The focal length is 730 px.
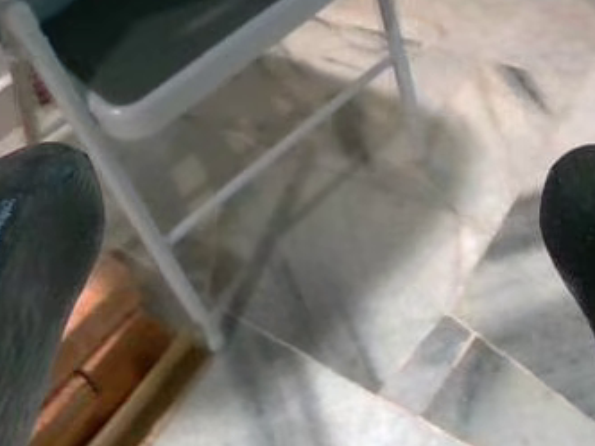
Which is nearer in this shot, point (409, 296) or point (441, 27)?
point (409, 296)

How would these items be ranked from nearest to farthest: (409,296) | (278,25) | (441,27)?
(278,25), (409,296), (441,27)

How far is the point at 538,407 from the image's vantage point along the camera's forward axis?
860 mm

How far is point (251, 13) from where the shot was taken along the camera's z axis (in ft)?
2.310

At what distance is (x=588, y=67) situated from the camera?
1.133 metres

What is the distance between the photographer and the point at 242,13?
27.70 inches

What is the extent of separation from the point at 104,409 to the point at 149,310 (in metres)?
0.120

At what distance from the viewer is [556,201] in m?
0.100

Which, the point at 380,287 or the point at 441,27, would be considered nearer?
the point at 380,287

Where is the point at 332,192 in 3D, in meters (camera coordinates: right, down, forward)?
(0.049, -0.045, 1.048)

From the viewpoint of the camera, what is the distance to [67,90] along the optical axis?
0.636 m

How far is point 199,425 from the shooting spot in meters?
0.885

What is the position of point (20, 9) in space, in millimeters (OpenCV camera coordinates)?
(-227, -174, 578)

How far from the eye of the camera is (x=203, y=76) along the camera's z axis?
2.241 feet

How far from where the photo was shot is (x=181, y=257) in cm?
101.4

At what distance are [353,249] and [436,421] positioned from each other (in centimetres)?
24.4

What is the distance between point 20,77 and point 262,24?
0.259 metres

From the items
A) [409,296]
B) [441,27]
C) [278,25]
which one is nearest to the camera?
[278,25]

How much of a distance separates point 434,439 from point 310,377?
0.516ft

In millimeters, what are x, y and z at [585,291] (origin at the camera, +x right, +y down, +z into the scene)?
(37, 9, 96)

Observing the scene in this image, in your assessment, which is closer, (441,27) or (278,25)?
(278,25)

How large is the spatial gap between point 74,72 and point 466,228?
563 millimetres

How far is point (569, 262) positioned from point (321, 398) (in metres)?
0.815
